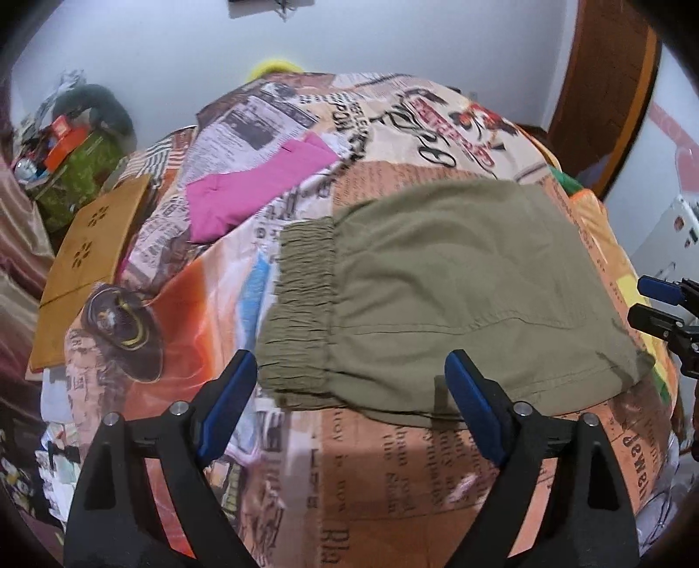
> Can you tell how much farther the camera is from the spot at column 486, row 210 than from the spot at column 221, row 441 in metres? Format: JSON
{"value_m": 0.208}
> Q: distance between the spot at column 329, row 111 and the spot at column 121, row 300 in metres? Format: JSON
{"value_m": 0.525}
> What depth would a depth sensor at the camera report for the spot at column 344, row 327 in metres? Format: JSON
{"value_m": 0.176}
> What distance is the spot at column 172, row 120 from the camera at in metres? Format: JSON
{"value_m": 1.041}
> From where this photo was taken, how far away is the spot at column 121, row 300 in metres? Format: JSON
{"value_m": 0.206}
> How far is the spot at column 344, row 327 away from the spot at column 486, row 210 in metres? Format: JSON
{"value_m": 0.220}
